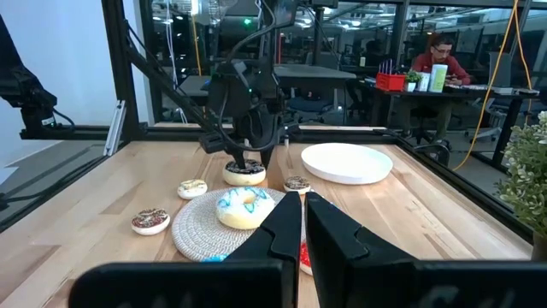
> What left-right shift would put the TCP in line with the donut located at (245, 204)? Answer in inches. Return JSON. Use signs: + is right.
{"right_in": -2.2}
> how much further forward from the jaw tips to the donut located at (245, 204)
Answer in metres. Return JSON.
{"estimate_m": 0.239}
